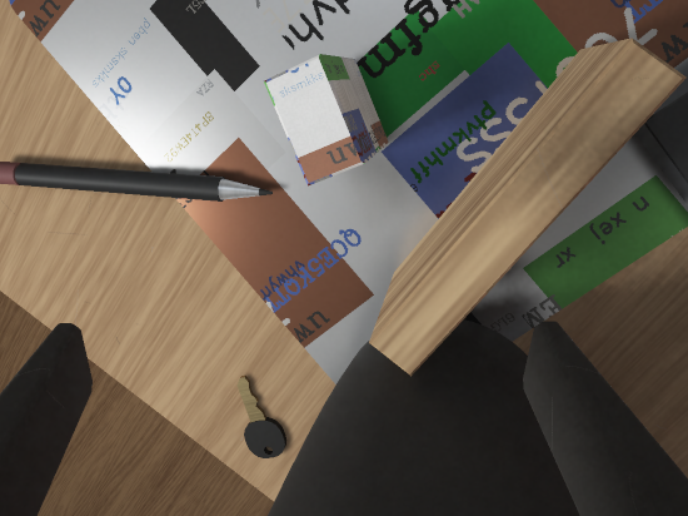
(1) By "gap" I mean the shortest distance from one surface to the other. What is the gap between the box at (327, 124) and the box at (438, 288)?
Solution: around 32 mm
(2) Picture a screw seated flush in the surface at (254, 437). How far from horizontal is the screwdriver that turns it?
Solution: around 90°
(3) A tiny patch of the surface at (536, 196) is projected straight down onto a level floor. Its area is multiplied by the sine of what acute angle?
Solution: around 90°
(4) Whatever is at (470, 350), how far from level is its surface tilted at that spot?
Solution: around 86°
